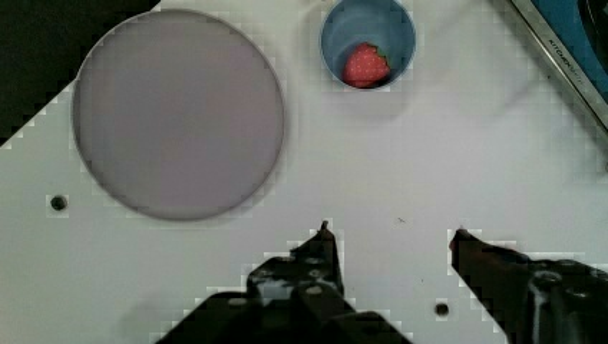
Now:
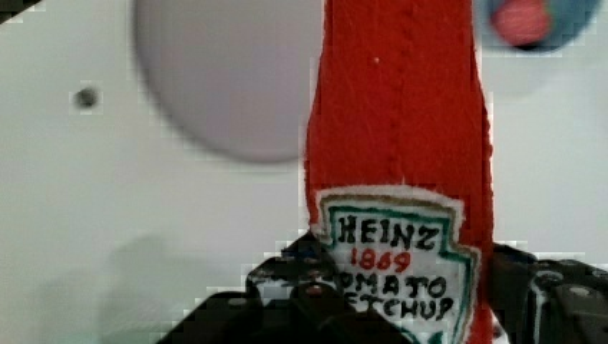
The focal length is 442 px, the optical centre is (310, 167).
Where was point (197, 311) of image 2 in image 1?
on the gripper
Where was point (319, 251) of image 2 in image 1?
on the gripper
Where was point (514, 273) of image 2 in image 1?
on the gripper
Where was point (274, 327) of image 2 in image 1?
on the gripper
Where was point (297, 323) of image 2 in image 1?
on the gripper
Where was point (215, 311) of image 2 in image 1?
on the gripper
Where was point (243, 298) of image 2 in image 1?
on the gripper
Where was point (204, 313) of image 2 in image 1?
on the gripper
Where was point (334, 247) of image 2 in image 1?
moved
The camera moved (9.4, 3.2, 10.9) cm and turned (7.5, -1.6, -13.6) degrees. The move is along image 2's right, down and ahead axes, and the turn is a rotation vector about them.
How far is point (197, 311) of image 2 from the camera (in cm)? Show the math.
Same point in image 1: it moves with the camera, so can't triangulate
Estimated depth: about 10.0 cm
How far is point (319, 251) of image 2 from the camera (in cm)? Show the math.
Same point in image 1: it moves with the camera, so can't triangulate
Estimated depth: about 13.6 cm
